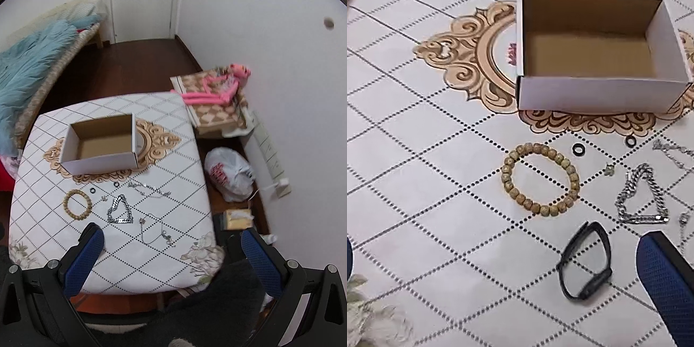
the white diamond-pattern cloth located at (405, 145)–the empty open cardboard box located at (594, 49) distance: 25.1 centimetres
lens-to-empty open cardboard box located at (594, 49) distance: 39.8 centimetres
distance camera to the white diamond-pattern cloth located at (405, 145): 35.6 centimetres
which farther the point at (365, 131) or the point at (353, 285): the point at (365, 131)
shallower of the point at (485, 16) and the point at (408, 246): the point at (408, 246)
